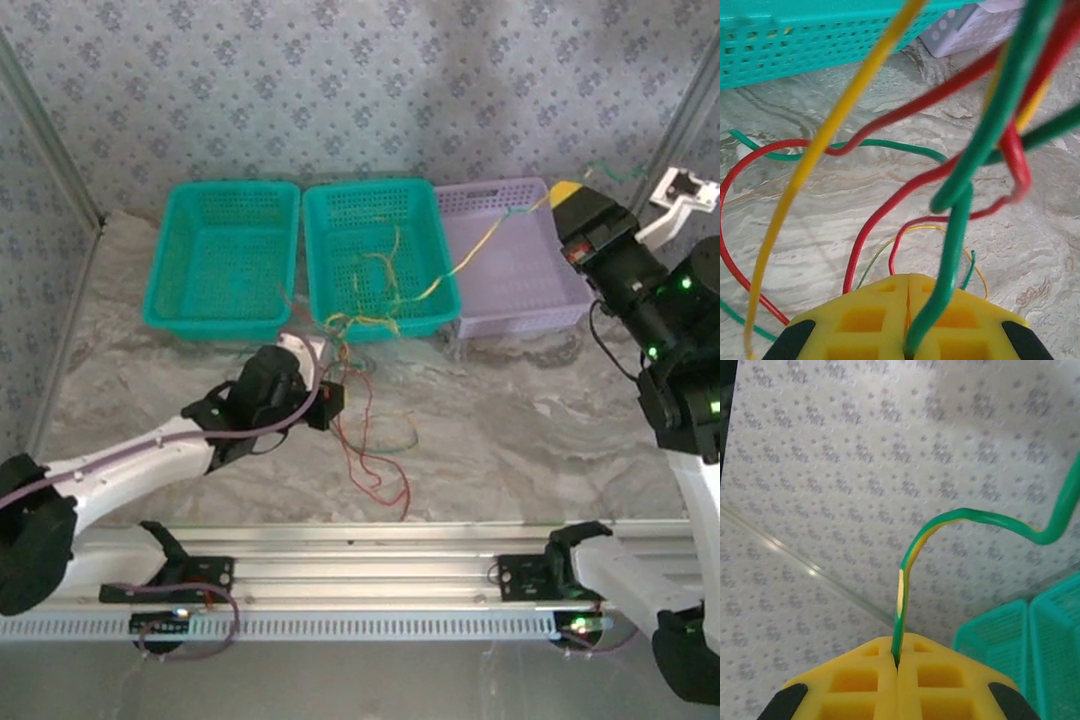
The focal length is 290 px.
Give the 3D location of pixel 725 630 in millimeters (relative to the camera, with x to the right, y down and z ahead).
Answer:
(-469, 243, 771)

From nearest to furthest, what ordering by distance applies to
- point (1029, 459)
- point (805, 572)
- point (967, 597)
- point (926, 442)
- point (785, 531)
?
point (1029, 459) < point (926, 442) < point (967, 597) < point (785, 531) < point (805, 572)

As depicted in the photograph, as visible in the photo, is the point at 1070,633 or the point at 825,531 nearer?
the point at 1070,633

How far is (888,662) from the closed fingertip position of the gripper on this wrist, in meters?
0.021

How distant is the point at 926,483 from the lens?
2.128 feet

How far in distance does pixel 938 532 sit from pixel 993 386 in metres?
0.343

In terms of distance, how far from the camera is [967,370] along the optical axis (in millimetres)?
485

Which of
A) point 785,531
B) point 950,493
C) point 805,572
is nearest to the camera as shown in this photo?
point 950,493

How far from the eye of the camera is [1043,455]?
532 millimetres

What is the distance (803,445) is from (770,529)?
14.52 inches

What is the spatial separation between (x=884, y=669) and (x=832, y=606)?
0.943m

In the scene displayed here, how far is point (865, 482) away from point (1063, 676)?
1.913 feet

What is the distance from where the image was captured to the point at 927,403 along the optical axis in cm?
53.7

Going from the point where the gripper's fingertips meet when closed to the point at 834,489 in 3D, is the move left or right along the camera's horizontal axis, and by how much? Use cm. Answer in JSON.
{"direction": "left", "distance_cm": 16.6}

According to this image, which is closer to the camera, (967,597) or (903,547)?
(903,547)

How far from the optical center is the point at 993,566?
0.741 metres

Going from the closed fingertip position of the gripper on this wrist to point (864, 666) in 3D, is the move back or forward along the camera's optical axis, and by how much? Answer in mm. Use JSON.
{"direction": "back", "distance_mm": 21}

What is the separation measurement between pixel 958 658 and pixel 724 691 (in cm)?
84.4

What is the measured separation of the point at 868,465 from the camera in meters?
0.665

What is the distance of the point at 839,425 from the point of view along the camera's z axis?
2.035 feet

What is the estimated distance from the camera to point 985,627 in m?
0.826

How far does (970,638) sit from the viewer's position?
0.864 metres

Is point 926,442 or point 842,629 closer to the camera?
point 926,442

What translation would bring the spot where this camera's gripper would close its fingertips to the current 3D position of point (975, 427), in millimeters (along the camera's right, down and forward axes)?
(140, -241, 445)

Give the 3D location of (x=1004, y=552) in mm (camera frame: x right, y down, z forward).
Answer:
(247, 29, 702)

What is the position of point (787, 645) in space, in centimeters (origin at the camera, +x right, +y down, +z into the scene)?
(-32.6, 30.4, 83.4)

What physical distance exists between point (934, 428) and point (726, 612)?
72.4 cm
